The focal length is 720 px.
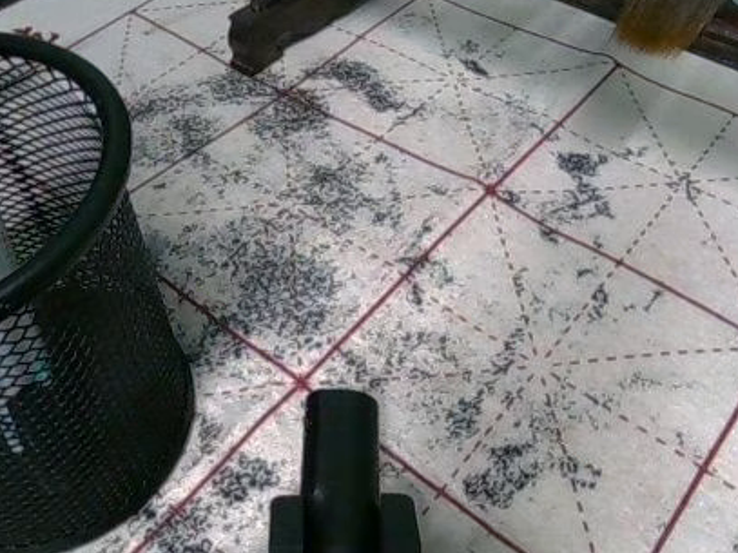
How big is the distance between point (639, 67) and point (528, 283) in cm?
13.0

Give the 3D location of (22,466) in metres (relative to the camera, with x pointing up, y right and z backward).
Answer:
(-0.040, -0.073, -0.144)

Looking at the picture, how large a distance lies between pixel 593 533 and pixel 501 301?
0.074m

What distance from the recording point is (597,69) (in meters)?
0.306

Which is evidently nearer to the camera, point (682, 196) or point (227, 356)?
point (227, 356)

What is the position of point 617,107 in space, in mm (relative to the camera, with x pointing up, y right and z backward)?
(66, 97, -291)

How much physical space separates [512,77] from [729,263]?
11.5cm

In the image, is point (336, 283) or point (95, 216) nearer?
point (95, 216)

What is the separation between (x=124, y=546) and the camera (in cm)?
17.6

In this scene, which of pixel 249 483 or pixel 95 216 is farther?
pixel 249 483

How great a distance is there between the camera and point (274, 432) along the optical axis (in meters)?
0.198

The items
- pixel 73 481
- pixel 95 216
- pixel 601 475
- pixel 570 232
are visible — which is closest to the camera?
pixel 95 216

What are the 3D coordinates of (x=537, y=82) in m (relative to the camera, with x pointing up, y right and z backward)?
(0.079, 0.068, -0.301)

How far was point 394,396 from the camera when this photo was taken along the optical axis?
206 mm

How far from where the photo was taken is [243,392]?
8.07 inches

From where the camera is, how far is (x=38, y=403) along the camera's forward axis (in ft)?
0.441

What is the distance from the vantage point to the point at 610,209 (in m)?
0.256

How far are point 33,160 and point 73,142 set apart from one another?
22mm

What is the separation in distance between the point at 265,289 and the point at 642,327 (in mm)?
117

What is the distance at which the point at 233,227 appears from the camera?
244mm

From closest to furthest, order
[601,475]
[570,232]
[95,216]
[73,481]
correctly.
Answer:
[95,216], [73,481], [601,475], [570,232]

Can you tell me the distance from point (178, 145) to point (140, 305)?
0.433 ft

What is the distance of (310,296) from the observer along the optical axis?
0.744 feet
